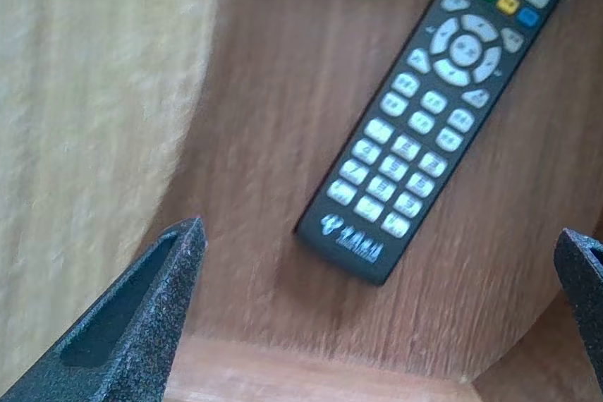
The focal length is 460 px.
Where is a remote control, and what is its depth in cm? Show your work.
Pixel: (477, 28)
Endpoints: (379, 88), (469, 143)
Size in the image = √((469 - 379)² + (143 - 88)²) = 105 px
Physical size ≈ 4.8 cm
Depth = focal length × physical size / size in the image = 460 × 4.8 / 105 = 21.0 cm
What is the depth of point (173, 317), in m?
0.100
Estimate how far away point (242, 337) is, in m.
0.246
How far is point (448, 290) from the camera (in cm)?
23.8
